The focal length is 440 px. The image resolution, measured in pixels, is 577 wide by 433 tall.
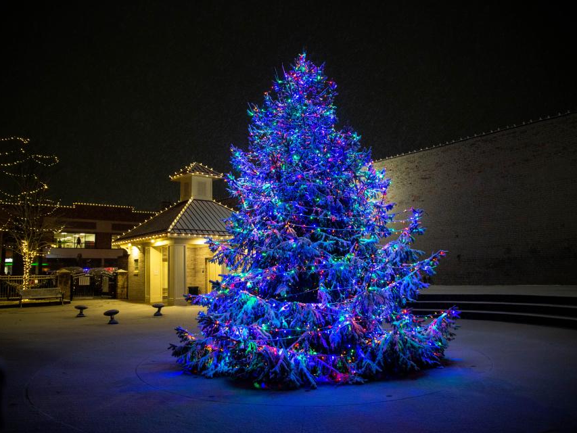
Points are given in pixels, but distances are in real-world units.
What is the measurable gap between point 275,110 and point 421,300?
10.5 metres

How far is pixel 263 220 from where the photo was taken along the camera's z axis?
7281 mm

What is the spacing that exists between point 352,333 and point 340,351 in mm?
425

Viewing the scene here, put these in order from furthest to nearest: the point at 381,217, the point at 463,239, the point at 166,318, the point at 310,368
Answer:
the point at 463,239 > the point at 166,318 > the point at 381,217 > the point at 310,368

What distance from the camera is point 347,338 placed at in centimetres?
676

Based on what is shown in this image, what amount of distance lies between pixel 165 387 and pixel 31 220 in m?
26.9

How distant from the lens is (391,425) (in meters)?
4.65

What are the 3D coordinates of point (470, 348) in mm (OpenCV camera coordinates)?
(3549, 2580, 8697)

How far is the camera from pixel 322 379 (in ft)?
21.4

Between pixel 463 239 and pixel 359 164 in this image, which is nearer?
pixel 359 164

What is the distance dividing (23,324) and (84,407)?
11197mm

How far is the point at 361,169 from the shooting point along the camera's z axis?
297 inches

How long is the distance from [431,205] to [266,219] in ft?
51.9

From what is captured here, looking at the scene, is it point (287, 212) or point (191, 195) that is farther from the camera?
point (191, 195)

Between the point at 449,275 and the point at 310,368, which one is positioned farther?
the point at 449,275

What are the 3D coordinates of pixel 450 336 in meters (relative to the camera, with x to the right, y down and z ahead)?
(2.86, 2.12, 7.85)

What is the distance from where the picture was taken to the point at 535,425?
457cm

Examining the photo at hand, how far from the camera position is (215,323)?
23.5 feet

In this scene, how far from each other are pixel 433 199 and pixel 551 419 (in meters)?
17.3

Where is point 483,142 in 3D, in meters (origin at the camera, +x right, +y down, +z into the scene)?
(8.54, -3.24, 19.49)

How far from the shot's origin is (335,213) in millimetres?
7271

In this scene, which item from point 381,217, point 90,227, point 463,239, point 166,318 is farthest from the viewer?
point 90,227

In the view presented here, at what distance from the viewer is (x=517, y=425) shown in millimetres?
4597
